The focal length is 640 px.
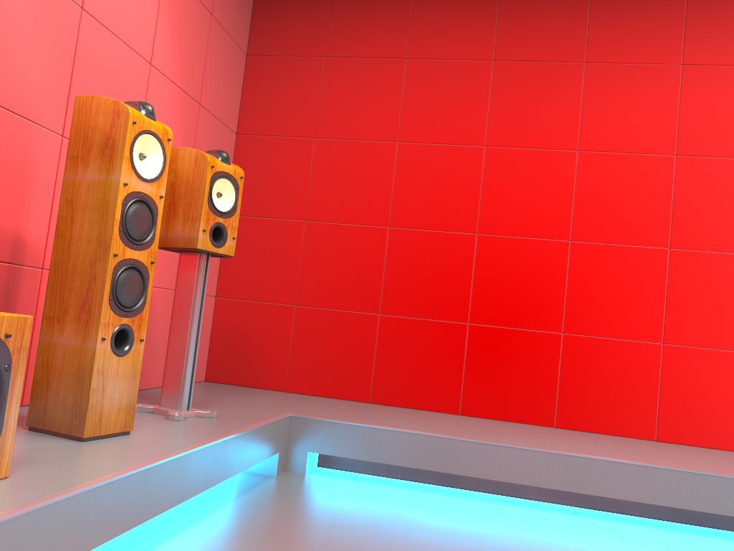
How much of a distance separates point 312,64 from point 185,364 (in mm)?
2150

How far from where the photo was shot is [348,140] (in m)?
3.73

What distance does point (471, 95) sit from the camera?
143 inches

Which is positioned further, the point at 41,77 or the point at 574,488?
the point at 574,488

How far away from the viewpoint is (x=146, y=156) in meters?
2.02

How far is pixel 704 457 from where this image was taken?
288 centimetres

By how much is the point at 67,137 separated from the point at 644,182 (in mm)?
2795

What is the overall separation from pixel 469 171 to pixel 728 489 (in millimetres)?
1985

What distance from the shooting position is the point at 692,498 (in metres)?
2.47

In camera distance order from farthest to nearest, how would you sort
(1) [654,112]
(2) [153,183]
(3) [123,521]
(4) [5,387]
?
(1) [654,112] → (2) [153,183] → (3) [123,521] → (4) [5,387]

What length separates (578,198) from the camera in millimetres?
3450

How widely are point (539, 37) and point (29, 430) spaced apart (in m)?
3.16

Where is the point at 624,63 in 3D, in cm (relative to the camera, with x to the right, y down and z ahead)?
(141, -116, 348)

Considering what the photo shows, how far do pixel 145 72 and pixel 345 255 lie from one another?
143 centimetres

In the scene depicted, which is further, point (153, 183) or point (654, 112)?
point (654, 112)

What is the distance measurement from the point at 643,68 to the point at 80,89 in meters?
2.82

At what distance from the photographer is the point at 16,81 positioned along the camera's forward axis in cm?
213

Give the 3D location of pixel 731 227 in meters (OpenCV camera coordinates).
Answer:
(1.89, -0.25, 3.29)

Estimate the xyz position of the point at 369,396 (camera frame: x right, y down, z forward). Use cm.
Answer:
(1, 68, 356)

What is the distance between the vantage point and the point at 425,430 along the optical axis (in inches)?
109

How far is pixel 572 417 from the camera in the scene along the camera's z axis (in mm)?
3343

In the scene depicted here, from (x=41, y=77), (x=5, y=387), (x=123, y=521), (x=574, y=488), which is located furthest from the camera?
(x=574, y=488)

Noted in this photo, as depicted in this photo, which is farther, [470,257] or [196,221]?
[470,257]
